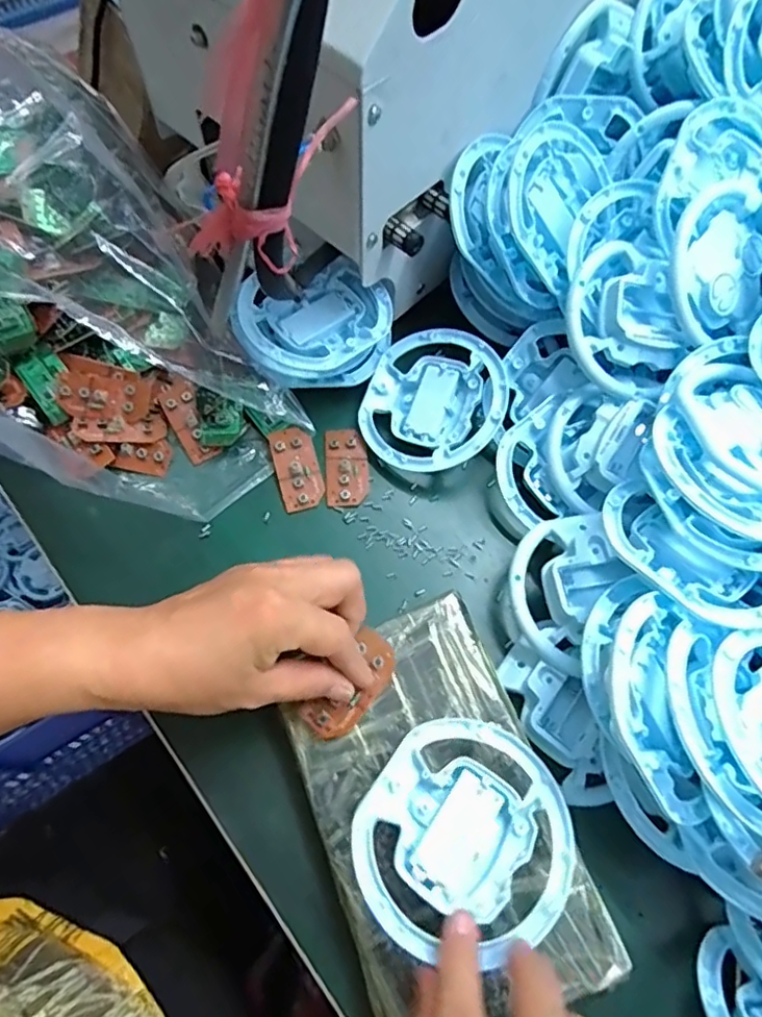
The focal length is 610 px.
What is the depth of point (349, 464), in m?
0.432
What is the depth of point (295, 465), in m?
0.427
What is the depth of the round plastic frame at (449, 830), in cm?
30.4
